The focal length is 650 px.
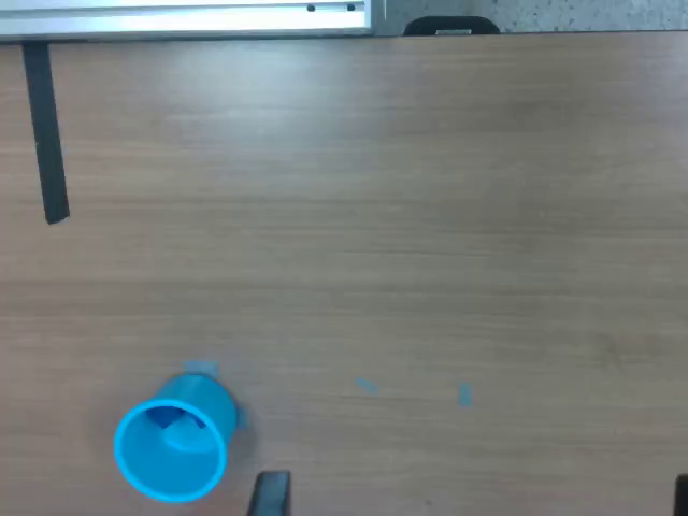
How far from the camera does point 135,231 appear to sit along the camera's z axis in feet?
1.98

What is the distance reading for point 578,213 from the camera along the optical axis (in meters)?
0.57

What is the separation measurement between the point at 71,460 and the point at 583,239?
539 millimetres

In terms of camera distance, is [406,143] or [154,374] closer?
[406,143]

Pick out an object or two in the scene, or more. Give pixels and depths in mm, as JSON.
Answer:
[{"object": "black strip", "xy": [46, 134], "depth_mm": 587}, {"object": "blue bin", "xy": [172, 447], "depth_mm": 646}]

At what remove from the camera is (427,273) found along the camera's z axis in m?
0.59

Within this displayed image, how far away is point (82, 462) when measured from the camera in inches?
26.37

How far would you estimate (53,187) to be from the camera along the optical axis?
0.60 m

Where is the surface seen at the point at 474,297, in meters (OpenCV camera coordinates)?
(0.119, 0.033, 0.593)

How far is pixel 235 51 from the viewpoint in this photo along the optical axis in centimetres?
55.4

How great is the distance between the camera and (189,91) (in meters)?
0.57

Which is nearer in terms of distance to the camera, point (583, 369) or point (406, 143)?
point (406, 143)

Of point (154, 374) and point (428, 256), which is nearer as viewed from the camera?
point (428, 256)

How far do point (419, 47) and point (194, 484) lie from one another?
429mm

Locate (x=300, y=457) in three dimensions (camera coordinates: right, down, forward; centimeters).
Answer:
(-4.2, 19.4, 64.9)

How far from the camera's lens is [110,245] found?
0.61 m

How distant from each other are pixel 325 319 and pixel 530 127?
24.7 cm

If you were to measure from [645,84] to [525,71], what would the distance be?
0.10m
